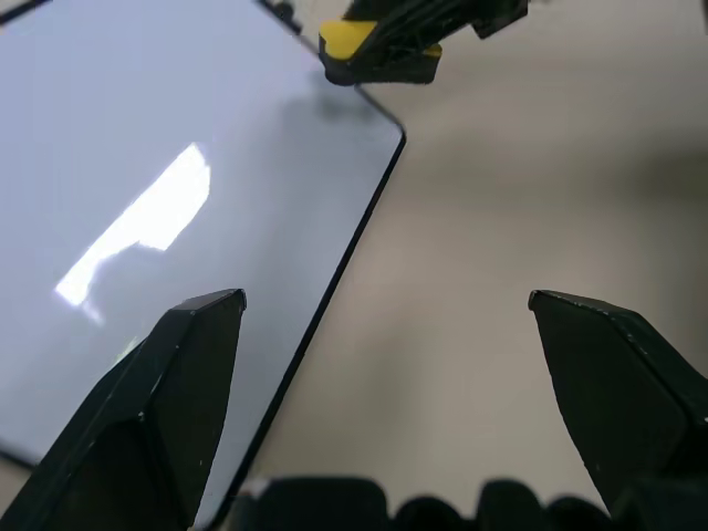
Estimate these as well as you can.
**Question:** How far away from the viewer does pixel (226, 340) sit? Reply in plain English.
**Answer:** The range from the camera to pixel (226, 340) is 3.5 in.

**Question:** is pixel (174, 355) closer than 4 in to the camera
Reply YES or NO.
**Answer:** YES

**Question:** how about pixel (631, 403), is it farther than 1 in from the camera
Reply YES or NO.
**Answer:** YES

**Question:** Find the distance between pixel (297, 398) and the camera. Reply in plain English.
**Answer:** The distance from the camera to pixel (297, 398) comes out to 7.7 in.

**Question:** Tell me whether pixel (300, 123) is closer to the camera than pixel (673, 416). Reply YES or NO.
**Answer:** NO

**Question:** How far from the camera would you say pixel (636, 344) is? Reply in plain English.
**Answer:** In camera coordinates, pixel (636, 344) has a depth of 2.7 in.

